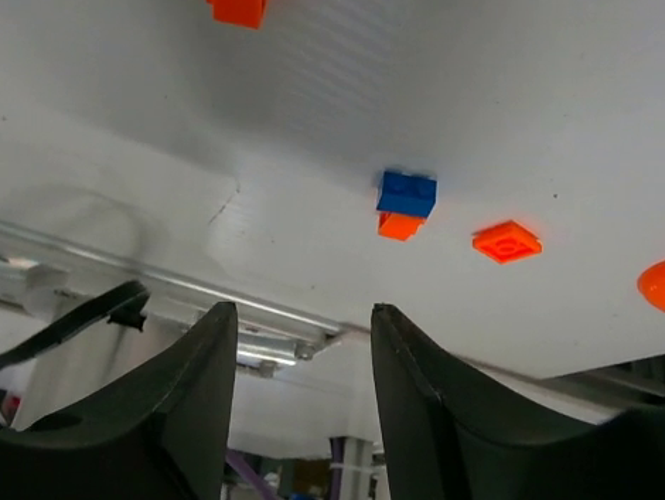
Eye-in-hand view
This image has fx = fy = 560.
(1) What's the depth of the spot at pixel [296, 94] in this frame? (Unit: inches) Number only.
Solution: 5.3
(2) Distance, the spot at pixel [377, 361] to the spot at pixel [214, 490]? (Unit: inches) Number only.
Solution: 1.8
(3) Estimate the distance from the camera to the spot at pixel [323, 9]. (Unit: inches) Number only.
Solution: 4.4
